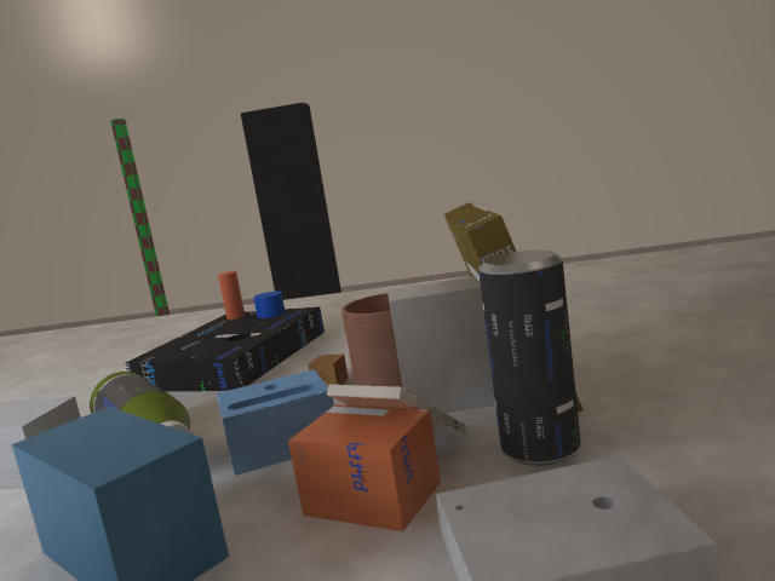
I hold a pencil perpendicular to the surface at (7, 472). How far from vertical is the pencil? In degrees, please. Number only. 90
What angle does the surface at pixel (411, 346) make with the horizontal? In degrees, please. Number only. 90
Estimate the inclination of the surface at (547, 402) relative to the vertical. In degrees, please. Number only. 0
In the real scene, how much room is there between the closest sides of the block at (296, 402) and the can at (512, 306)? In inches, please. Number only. 4.9
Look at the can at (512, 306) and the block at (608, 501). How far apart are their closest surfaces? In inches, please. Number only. 1.8
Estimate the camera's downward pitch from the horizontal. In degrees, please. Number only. 11
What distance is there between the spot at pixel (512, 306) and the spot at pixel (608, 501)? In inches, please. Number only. 4.8
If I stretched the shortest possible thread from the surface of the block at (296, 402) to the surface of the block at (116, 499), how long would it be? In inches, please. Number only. 2.4
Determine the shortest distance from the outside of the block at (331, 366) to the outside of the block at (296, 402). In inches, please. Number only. 2.7
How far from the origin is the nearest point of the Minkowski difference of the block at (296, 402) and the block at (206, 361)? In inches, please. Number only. 5.2
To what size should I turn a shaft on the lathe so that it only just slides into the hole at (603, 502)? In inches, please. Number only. 0.4
